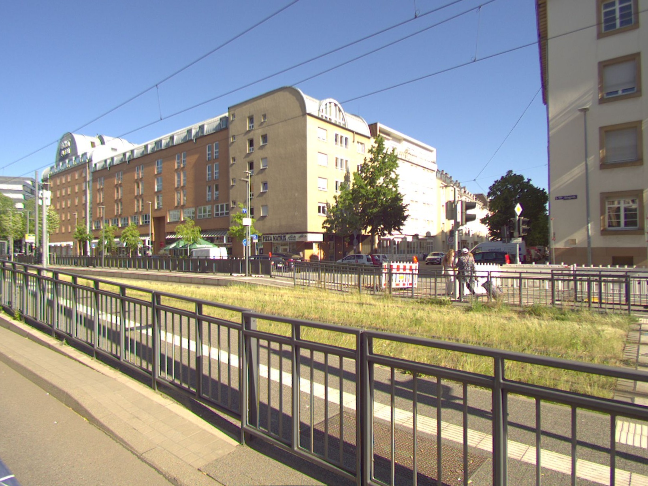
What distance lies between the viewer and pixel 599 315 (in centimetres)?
917

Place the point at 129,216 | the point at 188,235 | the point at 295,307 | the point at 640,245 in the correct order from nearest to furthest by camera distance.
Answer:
the point at 295,307
the point at 640,245
the point at 188,235
the point at 129,216

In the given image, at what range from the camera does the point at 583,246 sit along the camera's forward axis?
21.2 metres

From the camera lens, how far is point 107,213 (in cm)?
7367

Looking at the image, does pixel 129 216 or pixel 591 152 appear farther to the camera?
pixel 129 216

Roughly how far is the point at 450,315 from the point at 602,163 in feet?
54.0

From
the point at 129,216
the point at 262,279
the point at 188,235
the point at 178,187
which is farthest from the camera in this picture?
the point at 129,216

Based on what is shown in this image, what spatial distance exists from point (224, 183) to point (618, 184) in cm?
4226

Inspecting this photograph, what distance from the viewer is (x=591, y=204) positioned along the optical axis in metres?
21.0

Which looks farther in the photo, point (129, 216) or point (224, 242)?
point (129, 216)

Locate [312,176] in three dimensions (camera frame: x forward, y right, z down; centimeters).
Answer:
(4359, -132, -695)

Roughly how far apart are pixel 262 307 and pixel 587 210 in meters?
18.3

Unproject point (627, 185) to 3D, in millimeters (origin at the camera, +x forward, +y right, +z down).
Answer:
(20224, 14236, -2627)

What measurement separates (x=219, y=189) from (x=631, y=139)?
43389mm

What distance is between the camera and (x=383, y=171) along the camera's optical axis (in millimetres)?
45680

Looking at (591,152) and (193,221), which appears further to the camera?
(193,221)

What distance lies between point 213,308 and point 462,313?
6208 mm

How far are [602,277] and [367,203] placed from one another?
33.3m

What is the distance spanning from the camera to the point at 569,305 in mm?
11568

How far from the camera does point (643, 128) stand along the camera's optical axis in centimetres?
1989

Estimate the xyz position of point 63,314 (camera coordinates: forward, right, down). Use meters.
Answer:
(7.25, -4.90, 1.31)

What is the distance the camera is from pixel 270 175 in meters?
46.1

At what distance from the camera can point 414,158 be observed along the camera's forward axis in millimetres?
65551
